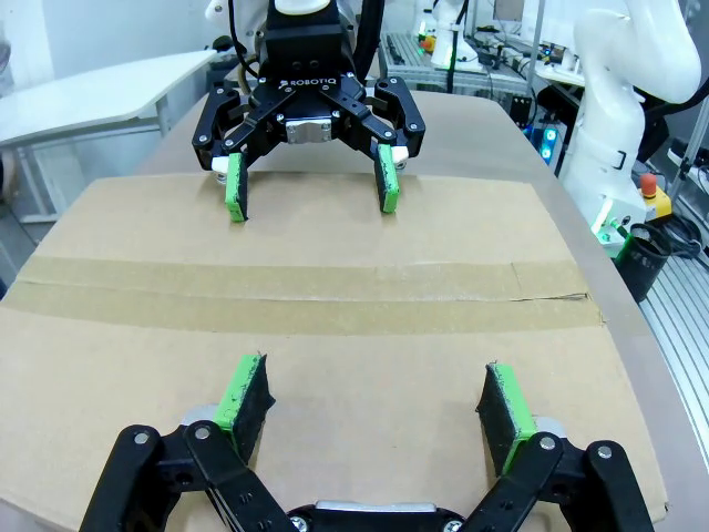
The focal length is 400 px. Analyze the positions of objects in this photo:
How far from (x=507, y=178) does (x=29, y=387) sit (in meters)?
0.532

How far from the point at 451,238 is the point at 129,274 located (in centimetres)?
18.1

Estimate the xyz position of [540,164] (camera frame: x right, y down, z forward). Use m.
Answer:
(0.274, -0.159, 0.538)

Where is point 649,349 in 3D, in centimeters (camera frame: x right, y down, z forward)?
(26.5, 7.0, 28.9)

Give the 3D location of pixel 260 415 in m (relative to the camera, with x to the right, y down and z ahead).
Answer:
(-0.032, 0.049, 0.130)

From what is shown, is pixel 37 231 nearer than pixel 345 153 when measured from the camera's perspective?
No

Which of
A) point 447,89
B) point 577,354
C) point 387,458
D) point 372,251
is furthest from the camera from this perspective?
point 447,89

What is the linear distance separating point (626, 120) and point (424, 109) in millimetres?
349

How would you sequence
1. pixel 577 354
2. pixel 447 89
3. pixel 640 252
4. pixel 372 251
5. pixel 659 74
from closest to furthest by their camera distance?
pixel 577 354
pixel 372 251
pixel 659 74
pixel 640 252
pixel 447 89

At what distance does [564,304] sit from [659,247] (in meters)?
0.509

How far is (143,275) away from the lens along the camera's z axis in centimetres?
19.6

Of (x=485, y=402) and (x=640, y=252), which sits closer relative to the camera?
(x=485, y=402)

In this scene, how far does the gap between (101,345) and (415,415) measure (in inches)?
5.52

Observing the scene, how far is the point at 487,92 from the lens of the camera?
142.5 cm

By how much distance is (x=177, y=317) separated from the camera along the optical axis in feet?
0.579

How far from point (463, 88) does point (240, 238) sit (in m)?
1.435

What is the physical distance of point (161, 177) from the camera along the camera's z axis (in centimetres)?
27.1

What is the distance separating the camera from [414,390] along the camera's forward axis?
153mm

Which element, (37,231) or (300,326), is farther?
(37,231)

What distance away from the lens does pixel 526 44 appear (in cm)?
166.4

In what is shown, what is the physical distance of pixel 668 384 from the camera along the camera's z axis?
0.849 ft

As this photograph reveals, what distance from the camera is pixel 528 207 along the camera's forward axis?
251mm

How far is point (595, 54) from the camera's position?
480mm
